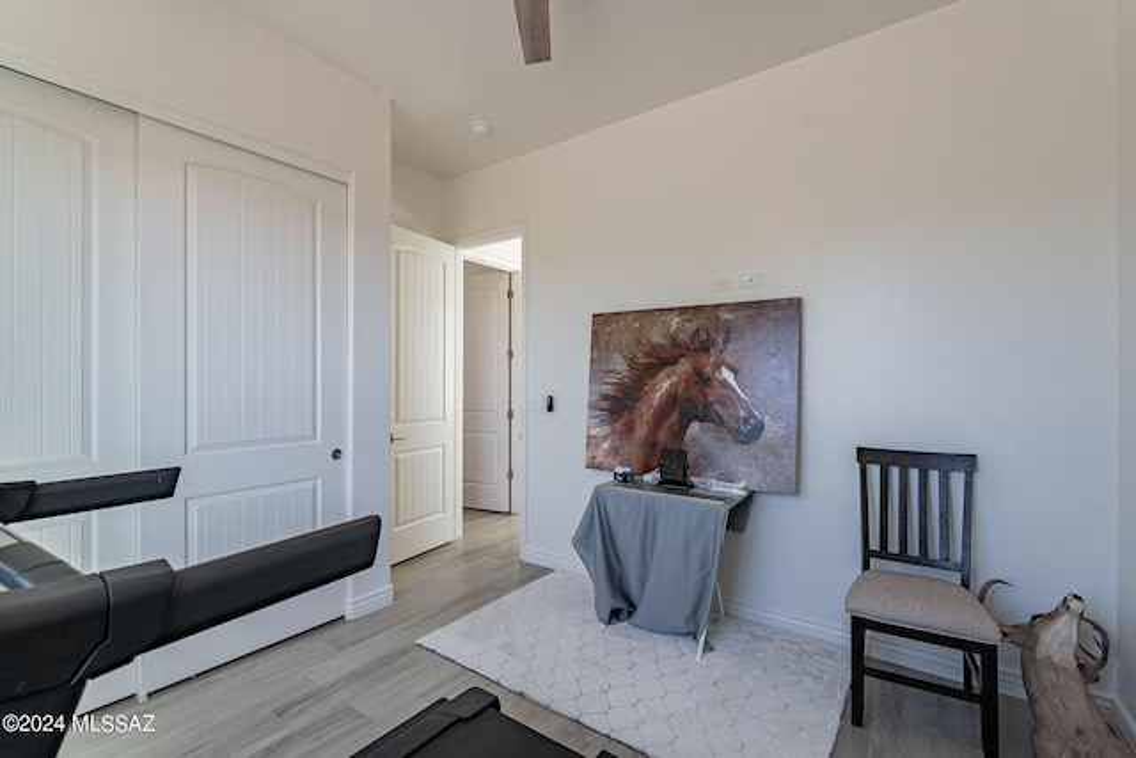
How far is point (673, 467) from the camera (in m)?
2.729
